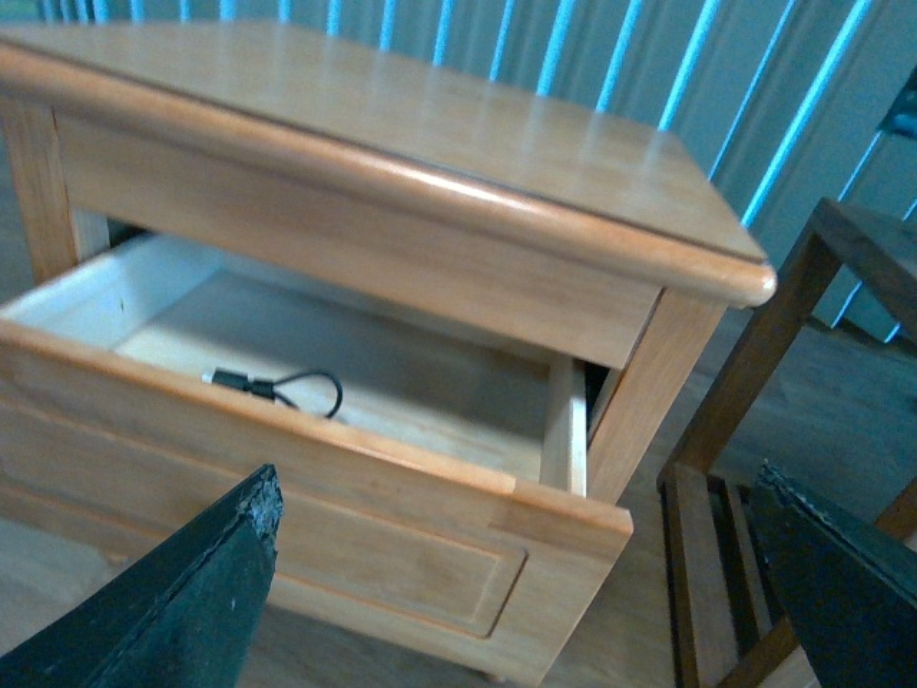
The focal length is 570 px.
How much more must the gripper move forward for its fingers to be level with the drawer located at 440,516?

4.6 in

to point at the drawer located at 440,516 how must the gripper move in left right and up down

0.7 in to the left, 5.1 in down

